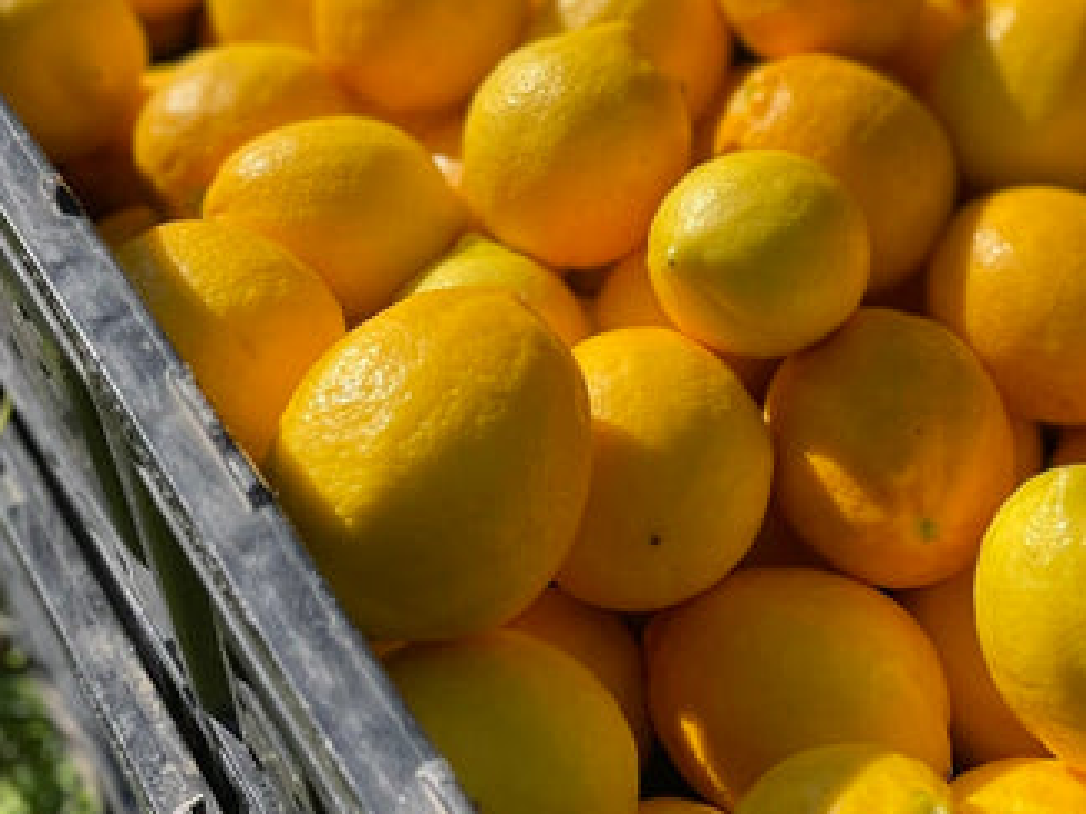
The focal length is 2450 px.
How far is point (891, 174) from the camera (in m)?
0.515
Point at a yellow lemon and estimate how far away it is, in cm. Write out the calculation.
Position in the image: (436, 463)
Opposite edges: (390, 639), (483, 294)
Size in the image = √((483 − 390)² + (639 − 294)²) = 357 px
Physical size ≈ 6.4 cm
Distance from the camera = focal length × physical size ÷ size in the image = 2450 × 6.4 ÷ 357 = 43.9 cm
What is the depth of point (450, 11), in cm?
53.5
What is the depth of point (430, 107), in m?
0.549
